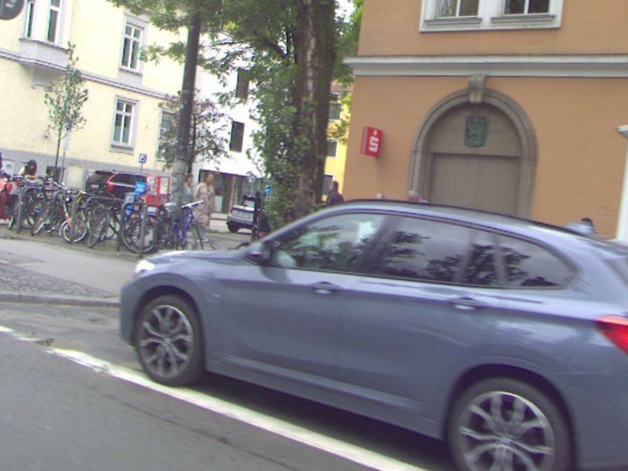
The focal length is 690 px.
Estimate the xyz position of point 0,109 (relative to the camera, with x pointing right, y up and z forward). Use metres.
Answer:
(-13.14, 5.11, 29.12)

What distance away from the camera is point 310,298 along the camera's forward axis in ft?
15.3

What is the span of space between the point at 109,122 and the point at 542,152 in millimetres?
24453

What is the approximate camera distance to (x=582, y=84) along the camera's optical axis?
47.5 feet

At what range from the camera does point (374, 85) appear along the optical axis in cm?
1729

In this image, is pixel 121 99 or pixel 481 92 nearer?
pixel 481 92

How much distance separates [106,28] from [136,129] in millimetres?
5016

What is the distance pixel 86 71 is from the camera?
32.4 meters

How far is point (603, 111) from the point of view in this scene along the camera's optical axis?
14242mm

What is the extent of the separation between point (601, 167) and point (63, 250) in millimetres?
10750

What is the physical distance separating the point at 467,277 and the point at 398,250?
0.52 m

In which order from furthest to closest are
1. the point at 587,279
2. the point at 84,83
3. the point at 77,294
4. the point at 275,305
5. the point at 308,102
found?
the point at 84,83 > the point at 308,102 > the point at 77,294 > the point at 275,305 > the point at 587,279

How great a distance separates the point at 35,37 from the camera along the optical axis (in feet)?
96.8

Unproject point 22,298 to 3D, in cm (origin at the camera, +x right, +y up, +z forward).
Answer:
(-325, -68, 784)

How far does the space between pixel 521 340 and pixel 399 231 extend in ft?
3.46

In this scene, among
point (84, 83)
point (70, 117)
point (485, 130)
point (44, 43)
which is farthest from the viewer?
point (84, 83)

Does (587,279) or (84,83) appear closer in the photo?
(587,279)

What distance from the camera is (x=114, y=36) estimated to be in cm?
3351

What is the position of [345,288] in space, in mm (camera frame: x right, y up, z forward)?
(207, -332, 4506)

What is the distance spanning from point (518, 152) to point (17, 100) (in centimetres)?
2280

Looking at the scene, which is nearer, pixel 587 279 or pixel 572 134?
pixel 587 279

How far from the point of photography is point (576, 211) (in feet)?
47.6

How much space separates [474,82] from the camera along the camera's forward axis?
1549 centimetres
